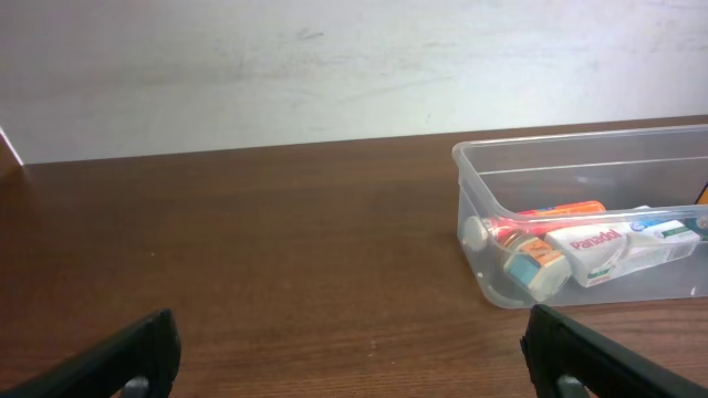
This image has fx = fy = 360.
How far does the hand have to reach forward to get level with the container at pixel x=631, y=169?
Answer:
Close to 26.5 cm.
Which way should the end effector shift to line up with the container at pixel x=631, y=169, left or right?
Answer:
Right, I think.
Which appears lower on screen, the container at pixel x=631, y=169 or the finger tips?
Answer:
In the 2D image, the finger tips appear lower than the container at pixel x=631, y=169.
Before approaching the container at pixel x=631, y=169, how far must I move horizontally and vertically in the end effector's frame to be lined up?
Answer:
Go 27.8 cm to the right and 5.8 cm down.
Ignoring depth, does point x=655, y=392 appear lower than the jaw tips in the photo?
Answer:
Yes.
